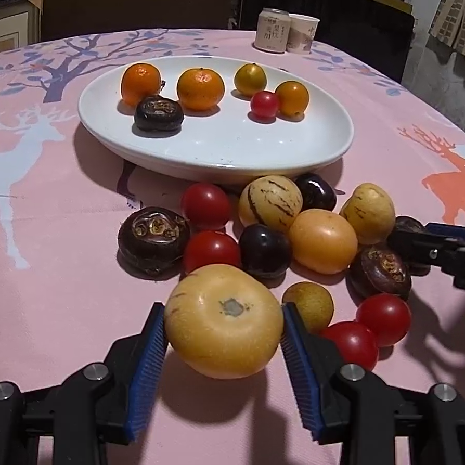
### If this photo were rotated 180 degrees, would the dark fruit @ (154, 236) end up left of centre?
no

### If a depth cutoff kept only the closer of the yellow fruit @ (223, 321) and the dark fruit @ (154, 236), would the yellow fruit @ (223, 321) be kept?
yes

